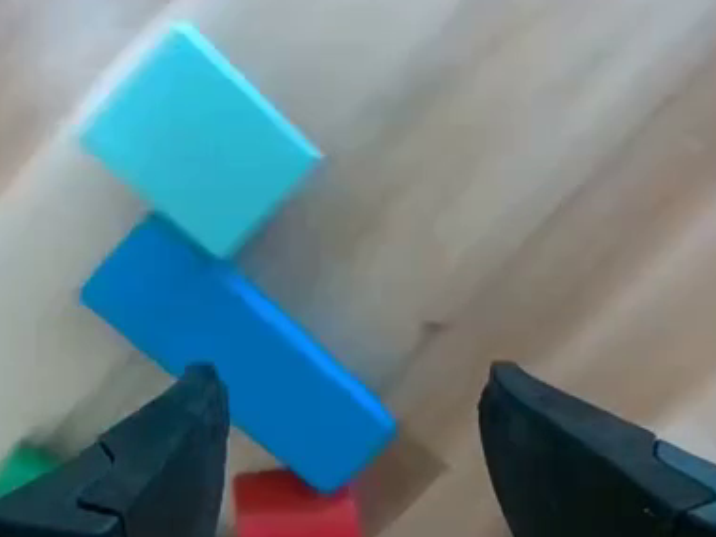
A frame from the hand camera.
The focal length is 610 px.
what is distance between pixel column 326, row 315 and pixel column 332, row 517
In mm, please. ~48 millimeters.
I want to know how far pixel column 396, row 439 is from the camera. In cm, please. ~16.3 centimeters.
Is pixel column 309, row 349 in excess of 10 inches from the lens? No.
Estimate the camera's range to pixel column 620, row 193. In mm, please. ~163 millimeters.
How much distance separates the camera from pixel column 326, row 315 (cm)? ~14.8 centimeters.
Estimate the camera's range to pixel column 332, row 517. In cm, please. ~14.5 centimeters.
